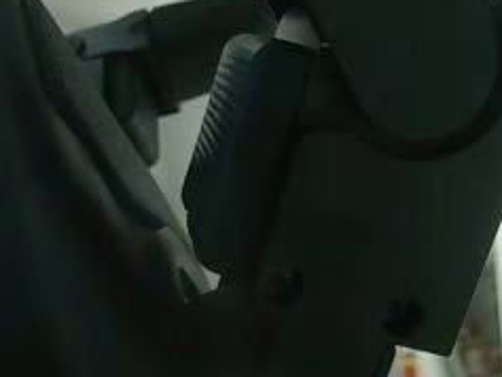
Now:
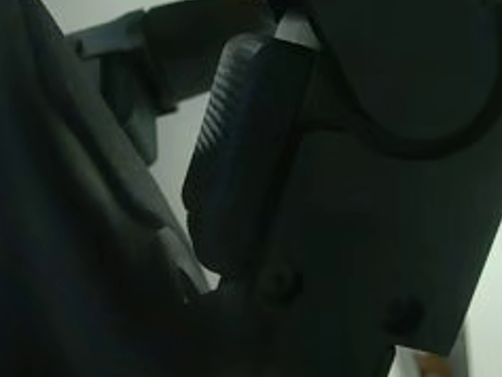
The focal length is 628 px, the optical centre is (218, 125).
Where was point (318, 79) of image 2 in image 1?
on the gripper
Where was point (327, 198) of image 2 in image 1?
moved
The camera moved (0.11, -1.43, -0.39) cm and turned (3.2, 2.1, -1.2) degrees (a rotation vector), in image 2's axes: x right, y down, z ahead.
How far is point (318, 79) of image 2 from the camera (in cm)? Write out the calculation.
In image 1: it moves with the camera, so can't triangulate
Estimated depth ≈ 7.4 cm
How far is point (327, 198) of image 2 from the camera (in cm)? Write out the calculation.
In image 1: it moved, so can't triangulate
Estimated depth ≈ 7.5 cm
